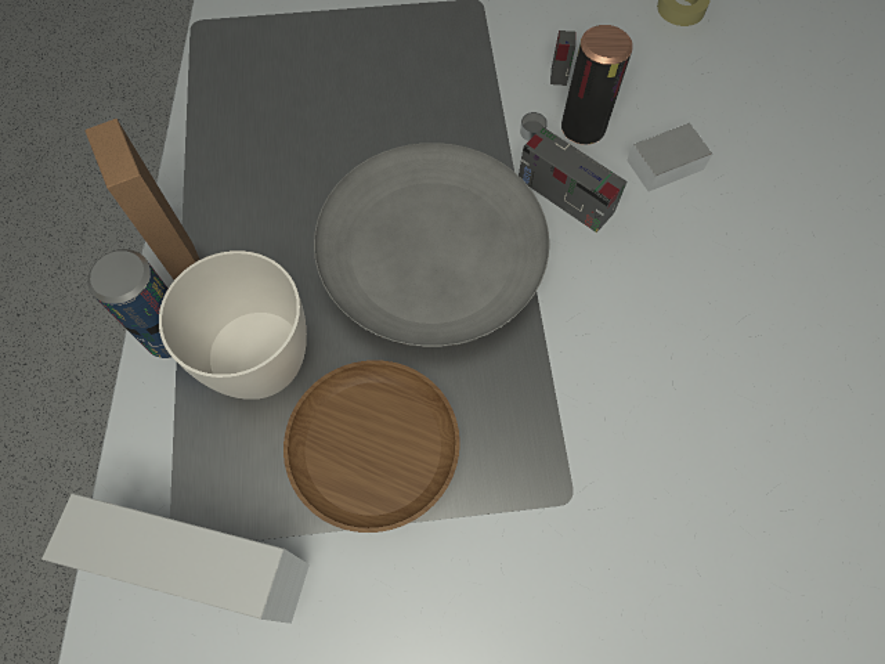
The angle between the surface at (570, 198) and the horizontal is 90°.
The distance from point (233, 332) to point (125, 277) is 14.2 cm.
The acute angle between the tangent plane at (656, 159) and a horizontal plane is 1°.
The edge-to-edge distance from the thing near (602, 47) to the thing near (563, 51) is 4.0 cm.
